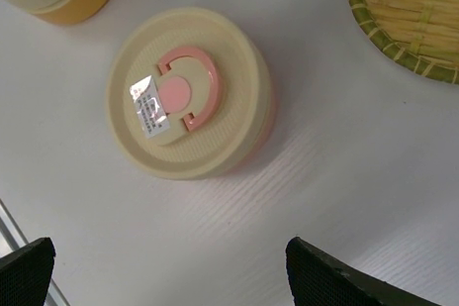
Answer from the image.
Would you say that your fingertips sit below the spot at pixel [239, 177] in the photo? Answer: Yes.
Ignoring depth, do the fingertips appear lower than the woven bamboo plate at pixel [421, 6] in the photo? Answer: Yes.
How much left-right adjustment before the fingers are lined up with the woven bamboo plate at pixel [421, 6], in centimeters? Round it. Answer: 17 cm to the right, approximately.
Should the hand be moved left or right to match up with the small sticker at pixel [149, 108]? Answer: Left.
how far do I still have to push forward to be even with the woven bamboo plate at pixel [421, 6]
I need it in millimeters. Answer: Around 175 mm forward.
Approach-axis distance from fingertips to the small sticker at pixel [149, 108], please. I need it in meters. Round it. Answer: Estimated 0.14 m.
